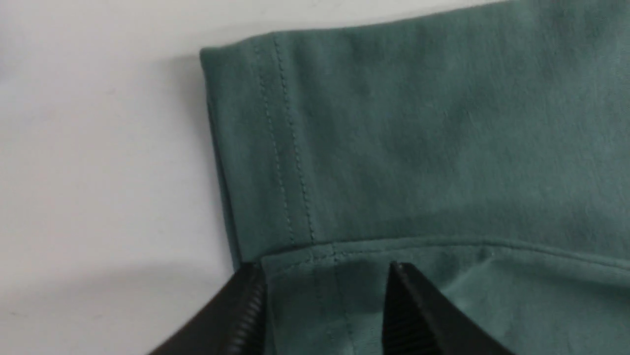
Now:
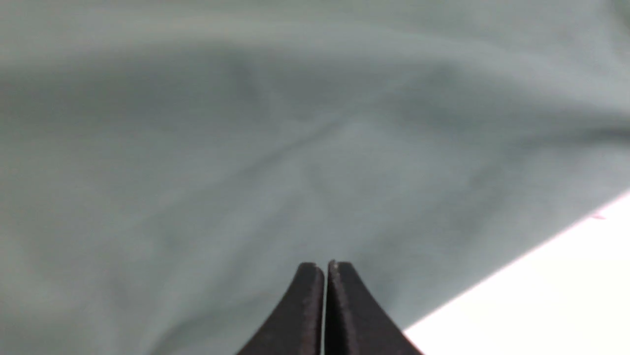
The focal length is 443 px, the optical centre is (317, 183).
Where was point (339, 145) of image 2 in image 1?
out of view
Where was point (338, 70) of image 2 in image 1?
out of view
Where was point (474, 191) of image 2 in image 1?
out of view
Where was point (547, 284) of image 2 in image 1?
out of view
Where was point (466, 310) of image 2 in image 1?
out of view
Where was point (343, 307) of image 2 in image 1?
on the gripper
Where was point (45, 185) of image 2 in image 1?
out of view
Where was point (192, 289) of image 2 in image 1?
out of view
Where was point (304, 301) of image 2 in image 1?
on the gripper
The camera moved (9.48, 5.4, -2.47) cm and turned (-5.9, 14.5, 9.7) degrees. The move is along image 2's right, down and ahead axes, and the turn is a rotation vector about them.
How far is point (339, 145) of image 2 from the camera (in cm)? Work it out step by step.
In image 1: out of view, so can't triangulate
Depth ~ 18.7 cm
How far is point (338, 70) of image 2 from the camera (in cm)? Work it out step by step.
In image 1: out of view, so can't triangulate
Depth ~ 18.5 cm
